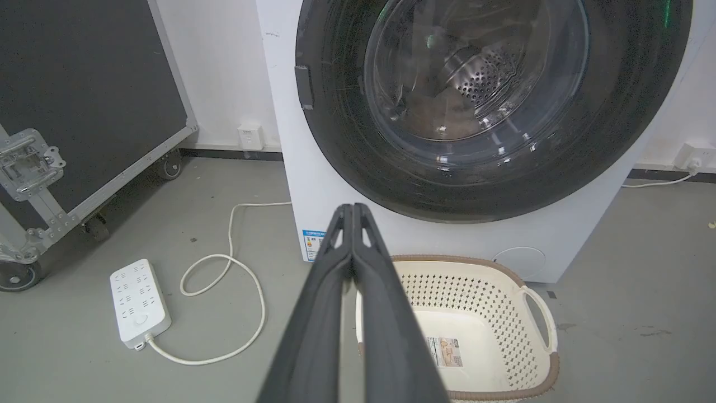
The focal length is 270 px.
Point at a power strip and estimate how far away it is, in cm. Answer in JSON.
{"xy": [140, 308], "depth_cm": 61.5}
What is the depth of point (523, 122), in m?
0.446
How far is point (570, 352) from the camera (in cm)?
53.8
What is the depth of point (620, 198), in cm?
91.4
